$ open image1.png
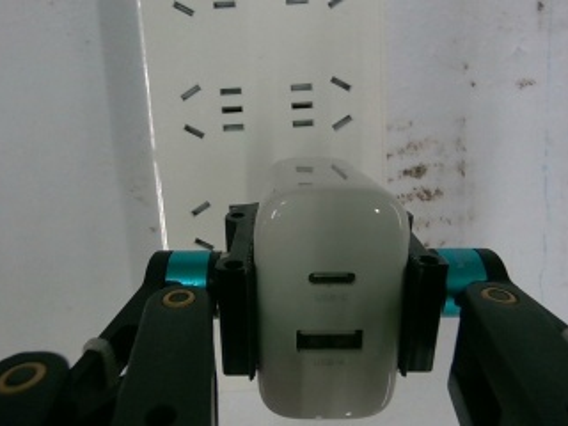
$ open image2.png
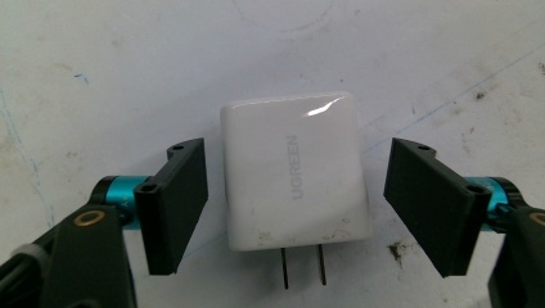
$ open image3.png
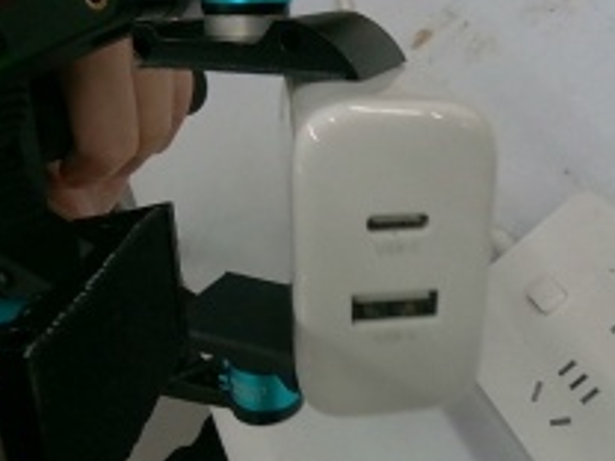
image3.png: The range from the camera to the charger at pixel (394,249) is 3.4 inches.
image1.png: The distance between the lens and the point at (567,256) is 7.2 inches.
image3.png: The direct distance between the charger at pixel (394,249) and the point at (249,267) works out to 11.8 inches.
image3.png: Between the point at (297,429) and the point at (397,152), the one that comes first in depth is the point at (397,152).
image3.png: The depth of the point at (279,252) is 14.7 inches.
